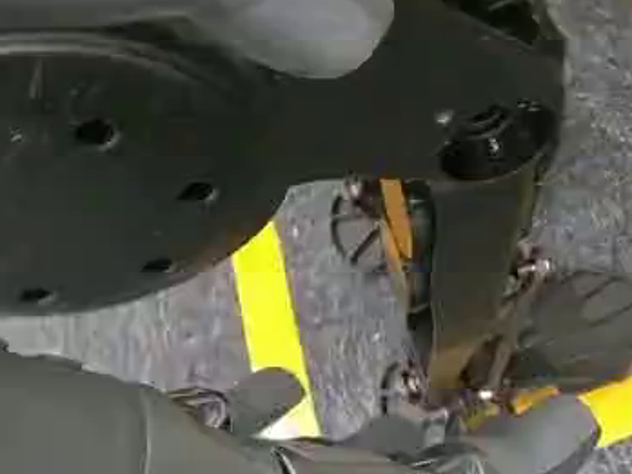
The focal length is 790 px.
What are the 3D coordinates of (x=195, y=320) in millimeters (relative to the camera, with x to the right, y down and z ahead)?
(-150, 106, 1018)

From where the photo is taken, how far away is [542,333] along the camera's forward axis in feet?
2.333

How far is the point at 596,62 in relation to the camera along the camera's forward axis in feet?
2.582

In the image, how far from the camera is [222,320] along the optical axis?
995 millimetres

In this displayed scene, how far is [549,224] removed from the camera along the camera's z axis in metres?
0.761

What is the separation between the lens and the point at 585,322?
694 millimetres

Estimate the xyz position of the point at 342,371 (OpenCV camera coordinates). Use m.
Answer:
(0.032, 0.150, 0.883)

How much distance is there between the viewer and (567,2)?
32.67 inches

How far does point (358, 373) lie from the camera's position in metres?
0.870

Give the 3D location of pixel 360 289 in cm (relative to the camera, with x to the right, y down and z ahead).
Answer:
(5.3, 6.0, 90.2)

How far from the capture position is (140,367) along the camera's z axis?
103.6cm

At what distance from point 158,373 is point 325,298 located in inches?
9.86

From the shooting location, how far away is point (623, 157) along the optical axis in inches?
29.07
